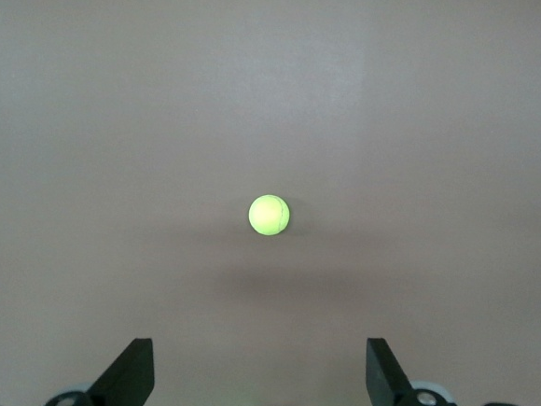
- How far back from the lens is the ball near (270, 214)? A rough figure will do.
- ~57 cm.
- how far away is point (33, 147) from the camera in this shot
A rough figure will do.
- ~64 cm.
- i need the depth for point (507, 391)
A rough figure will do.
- ~66 cm.
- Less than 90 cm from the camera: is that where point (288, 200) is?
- Yes.
